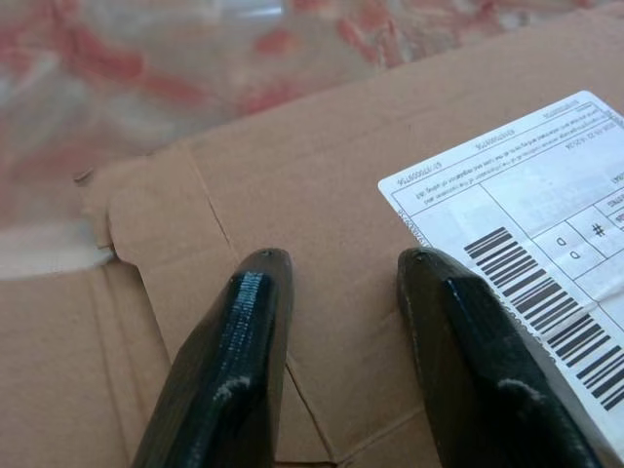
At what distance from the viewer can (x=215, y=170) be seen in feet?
0.439

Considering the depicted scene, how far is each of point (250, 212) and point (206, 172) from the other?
0.024 m

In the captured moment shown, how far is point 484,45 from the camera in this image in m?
0.179

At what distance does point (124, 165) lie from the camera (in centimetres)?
13.5

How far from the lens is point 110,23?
0.652ft

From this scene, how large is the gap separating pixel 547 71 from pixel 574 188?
0.067m

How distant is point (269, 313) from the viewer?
0.068 meters

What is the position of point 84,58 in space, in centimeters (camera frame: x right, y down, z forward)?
(-10.6, -8.1, 18.1)

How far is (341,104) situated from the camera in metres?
0.156

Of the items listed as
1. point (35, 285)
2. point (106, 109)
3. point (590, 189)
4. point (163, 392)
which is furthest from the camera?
point (106, 109)

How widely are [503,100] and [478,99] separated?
0.033 feet

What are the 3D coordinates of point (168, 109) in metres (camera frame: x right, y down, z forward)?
(-0.058, -0.049, 0.156)

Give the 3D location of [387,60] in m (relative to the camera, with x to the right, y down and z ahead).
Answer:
(0.034, -0.079, 0.179)

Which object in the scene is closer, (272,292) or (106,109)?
(272,292)

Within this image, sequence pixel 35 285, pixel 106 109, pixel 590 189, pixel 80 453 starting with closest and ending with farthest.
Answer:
pixel 80 453
pixel 35 285
pixel 590 189
pixel 106 109

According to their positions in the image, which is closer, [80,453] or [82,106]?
[80,453]

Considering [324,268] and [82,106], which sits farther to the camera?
[82,106]

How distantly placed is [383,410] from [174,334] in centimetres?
5.4

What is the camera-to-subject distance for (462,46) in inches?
7.40

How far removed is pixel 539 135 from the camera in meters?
0.144

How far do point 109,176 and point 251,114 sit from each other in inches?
2.21

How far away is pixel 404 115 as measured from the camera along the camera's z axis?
151 millimetres

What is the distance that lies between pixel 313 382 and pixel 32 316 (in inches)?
2.98
